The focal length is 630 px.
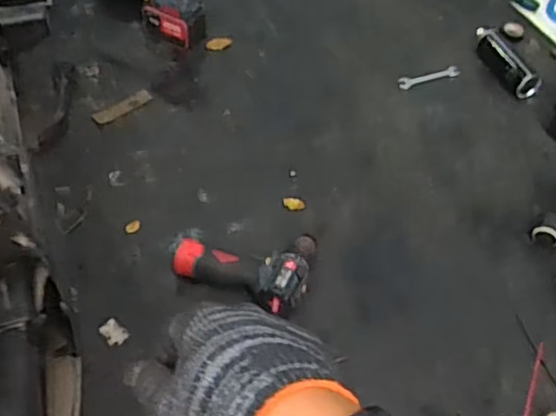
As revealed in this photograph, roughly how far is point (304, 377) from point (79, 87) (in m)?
0.976

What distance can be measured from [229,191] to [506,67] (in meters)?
0.617

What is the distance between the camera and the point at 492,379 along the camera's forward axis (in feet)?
3.045

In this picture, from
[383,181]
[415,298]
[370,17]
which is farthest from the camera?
[370,17]

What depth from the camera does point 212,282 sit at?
3.073 feet

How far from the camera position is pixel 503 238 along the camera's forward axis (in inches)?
41.34

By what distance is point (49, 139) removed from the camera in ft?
3.582

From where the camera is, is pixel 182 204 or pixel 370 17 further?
pixel 370 17

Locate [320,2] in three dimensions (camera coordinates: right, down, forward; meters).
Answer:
(0.100, -0.482, 1.458)

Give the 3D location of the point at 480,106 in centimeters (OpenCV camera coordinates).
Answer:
(39.5, -19.9, 121.5)

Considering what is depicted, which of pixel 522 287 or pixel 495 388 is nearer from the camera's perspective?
pixel 495 388

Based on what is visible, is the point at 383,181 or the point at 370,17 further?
the point at 370,17

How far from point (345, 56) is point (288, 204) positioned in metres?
0.415

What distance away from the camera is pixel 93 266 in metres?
0.986

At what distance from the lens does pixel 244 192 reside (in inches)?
42.68

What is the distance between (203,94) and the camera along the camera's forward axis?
3.901ft

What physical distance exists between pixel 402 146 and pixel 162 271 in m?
0.481

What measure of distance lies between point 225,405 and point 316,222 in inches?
28.00

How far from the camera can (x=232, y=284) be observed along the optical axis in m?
0.932

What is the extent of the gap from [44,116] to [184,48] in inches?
11.93

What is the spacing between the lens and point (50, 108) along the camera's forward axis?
1129mm

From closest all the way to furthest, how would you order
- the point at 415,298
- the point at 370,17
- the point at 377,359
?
the point at 377,359, the point at 415,298, the point at 370,17

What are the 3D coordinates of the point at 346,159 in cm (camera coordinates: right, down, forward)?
(12.1, -8.5, 110.3)
